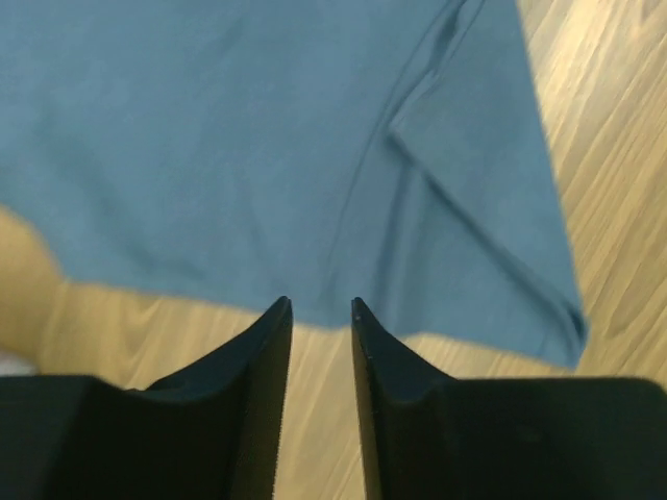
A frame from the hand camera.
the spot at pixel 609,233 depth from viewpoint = 9 inches
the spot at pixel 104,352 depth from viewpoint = 11 inches
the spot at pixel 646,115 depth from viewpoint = 9 inches
